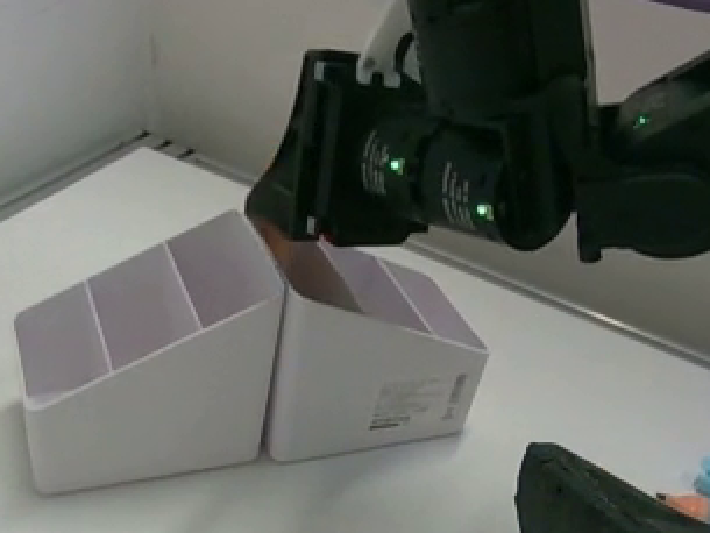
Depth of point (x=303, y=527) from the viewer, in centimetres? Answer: 53.2 cm
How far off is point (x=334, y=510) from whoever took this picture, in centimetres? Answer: 54.7 cm
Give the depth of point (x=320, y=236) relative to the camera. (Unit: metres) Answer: 0.489 m
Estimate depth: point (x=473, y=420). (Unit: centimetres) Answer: 64.2 cm
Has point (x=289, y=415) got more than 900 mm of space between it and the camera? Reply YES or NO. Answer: NO
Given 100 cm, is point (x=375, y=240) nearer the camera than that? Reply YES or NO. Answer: YES
